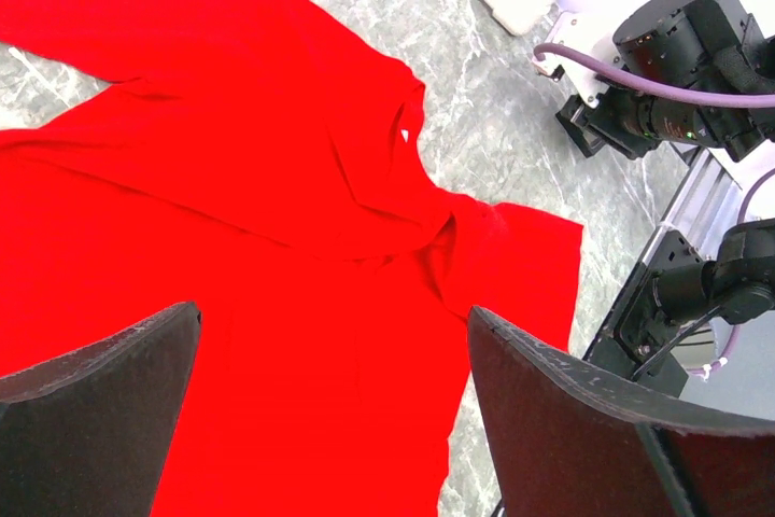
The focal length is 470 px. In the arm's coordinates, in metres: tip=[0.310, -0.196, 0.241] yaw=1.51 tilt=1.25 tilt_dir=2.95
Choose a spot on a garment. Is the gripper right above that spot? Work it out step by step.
Garment: pixel (223, 189)
Where the gripper would land: (232, 376)
Error right in the picture ≈ -0.023 m
Error up in the picture ≈ 0.145 m
Picture right, in the arm's axes = (cos(yaw), sin(yaw)) = (cos(1.51), sin(1.51)) = (0.061, 0.998)
Picture up, in the arm's axes = (-sin(yaw), cos(yaw)) = (-0.998, 0.061)
Move = error right · picture right + error up · picture up = -0.023 · (0.061, 0.998) + 0.145 · (-0.998, 0.061) = (-0.146, -0.014) m
Target = tip + move = (0.310, -0.196) + (-0.146, -0.014) = (0.164, -0.210) m
Distance to move = √((-0.146)² + (-0.014)²) = 0.147 m
Lined up (within 0.02 m)? 0.147 ≥ 0.02, so no
